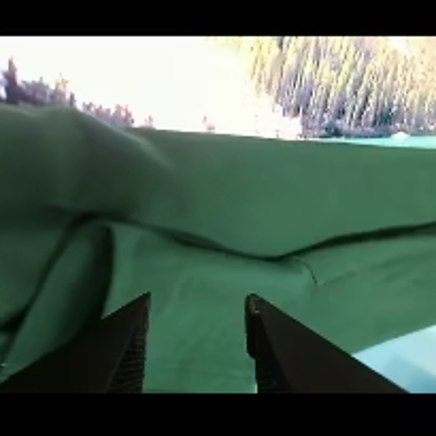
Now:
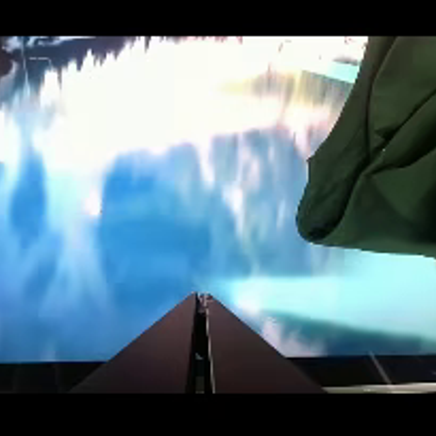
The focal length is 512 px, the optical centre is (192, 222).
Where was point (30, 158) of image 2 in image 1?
out of view
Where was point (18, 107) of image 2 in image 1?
out of view
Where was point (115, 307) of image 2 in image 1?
out of view
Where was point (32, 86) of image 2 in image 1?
out of view
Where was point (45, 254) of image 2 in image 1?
out of view
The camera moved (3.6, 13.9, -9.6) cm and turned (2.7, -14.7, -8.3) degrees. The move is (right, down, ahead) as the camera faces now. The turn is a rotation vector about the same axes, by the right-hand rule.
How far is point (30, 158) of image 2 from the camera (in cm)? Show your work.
In image 1: out of view, so can't triangulate
Depth ≈ 43.3 cm
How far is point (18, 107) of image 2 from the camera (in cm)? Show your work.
In image 1: out of view, so can't triangulate
Depth ≈ 41.6 cm
